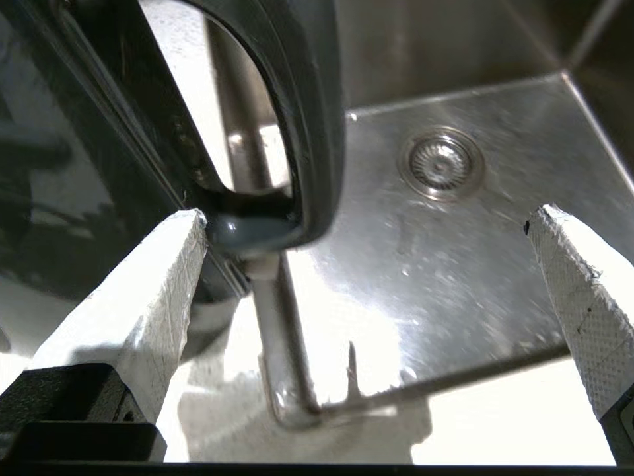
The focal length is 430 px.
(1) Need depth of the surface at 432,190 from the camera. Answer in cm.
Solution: 55.5 centimeters.
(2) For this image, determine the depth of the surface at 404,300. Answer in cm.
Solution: 50.2 centimeters.
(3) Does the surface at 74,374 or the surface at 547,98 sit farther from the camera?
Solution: The surface at 547,98.
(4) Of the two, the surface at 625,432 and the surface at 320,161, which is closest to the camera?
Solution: The surface at 625,432.
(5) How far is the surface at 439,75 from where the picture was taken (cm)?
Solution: 56.3 centimeters.
